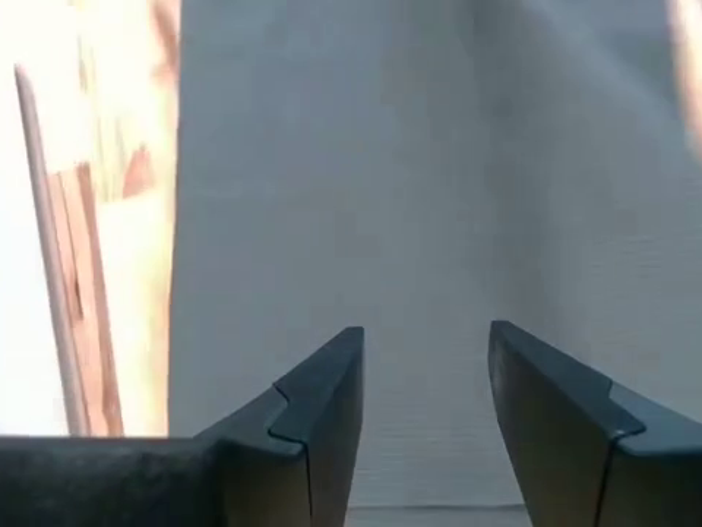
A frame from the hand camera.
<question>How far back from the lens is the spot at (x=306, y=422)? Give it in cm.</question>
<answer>6.3</answer>
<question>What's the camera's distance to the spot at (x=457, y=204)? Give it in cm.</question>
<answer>25.6</answer>
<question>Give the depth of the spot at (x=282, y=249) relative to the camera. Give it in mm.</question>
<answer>272</answer>
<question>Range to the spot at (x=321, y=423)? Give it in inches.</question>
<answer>2.5</answer>
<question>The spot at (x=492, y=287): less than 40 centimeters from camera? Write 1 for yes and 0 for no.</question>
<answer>1</answer>
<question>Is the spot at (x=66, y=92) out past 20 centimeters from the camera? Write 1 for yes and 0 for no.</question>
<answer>1</answer>
